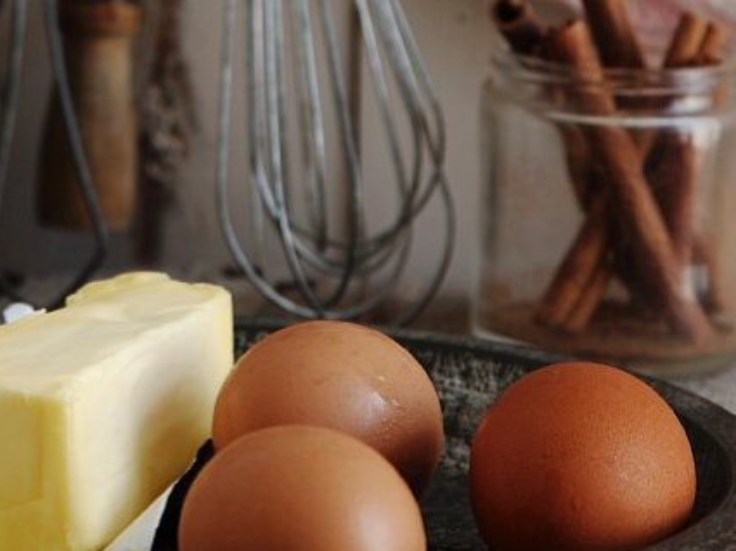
The cinnamon stick located at <596, 226> sits 77.9 centimetres from the camera.
From the viewpoint of this photo, the brown egg located at <300, 517> is 57.9 centimetres away.
Comparing the spot at pixel <97, 155> and the stick of butter located at <49, 423>, the smaller distance from the camera belongs to the stick of butter located at <49, 423>.
The brown egg located at <300, 517> lies at a distance from the stick of butter located at <49, 423> of about 5.3 centimetres.
The estimated depth of the spot at pixel <175, 451> from the camera is 64.1 centimetres.
The depth of the spot at pixel <343, 155> is 85.0 centimetres.
The picture puts the spot at pixel <303, 506> at a depth of 58.0 centimetres.
